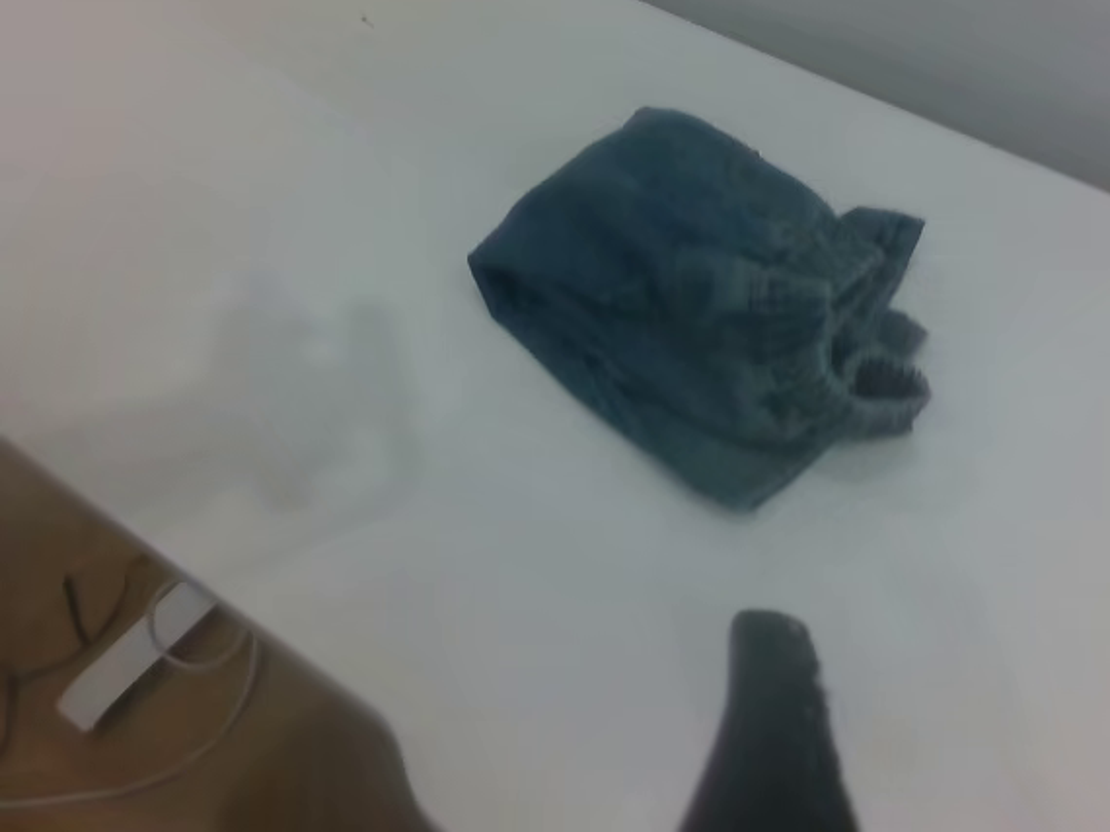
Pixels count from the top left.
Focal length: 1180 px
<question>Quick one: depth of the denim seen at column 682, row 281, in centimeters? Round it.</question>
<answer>67 centimeters</answer>
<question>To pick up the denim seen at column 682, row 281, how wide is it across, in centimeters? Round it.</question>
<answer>27 centimeters</answer>
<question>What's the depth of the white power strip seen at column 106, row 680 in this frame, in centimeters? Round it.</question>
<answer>146 centimeters</answer>
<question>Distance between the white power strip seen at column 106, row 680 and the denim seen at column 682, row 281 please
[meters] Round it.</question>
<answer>1.11 meters</answer>
